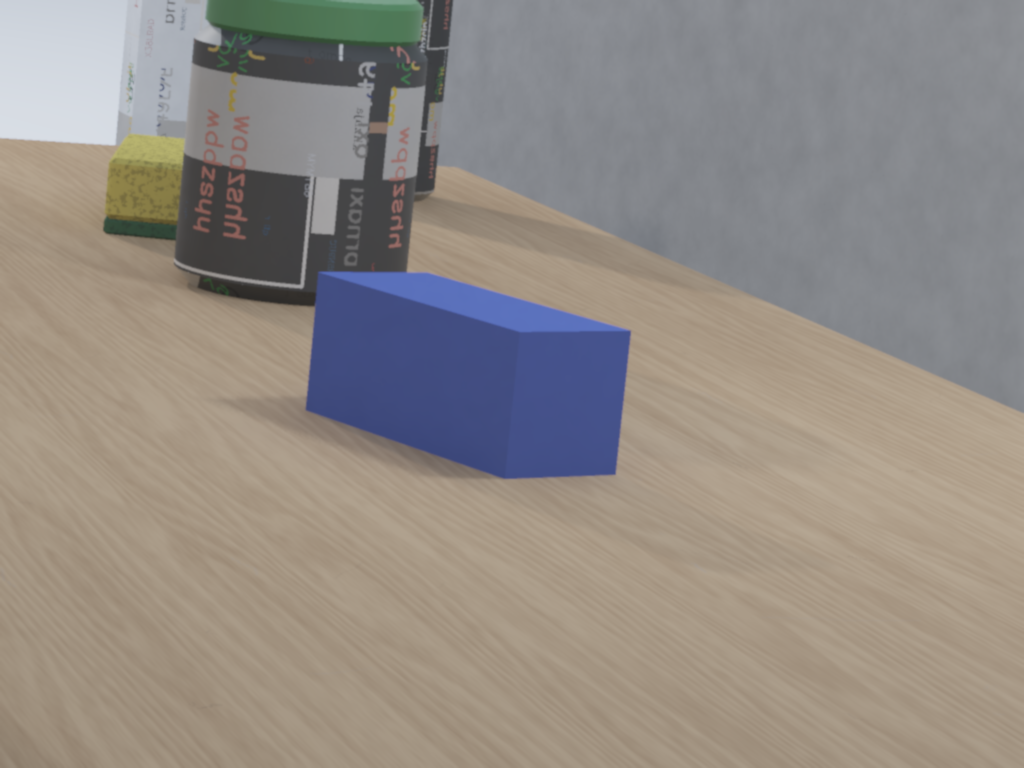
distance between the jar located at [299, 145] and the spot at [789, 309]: 3.90 m
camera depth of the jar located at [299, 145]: 1.39 m
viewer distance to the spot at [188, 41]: 3.13 m
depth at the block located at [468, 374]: 1.13 m
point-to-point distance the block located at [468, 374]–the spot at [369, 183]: 0.28 m
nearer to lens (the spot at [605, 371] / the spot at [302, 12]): the spot at [605, 371]
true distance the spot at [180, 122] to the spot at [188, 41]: 0.06 m
